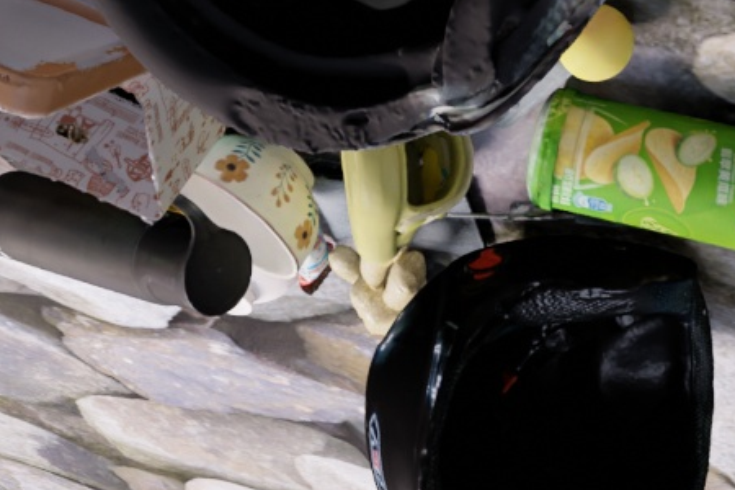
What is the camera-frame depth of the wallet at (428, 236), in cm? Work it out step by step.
Edge pixels: (318, 206), (481, 210)
True size across the line of sight ≈ 11.4 cm
Size in the image = sqrt((481 - 318)^2 + (210 - 206)^2) = 163 px
Focal length ≈ 1500 px
Distance from the camera = focal length * true size / size in the image = 1500 * 11.4 / 163 = 104.9 cm
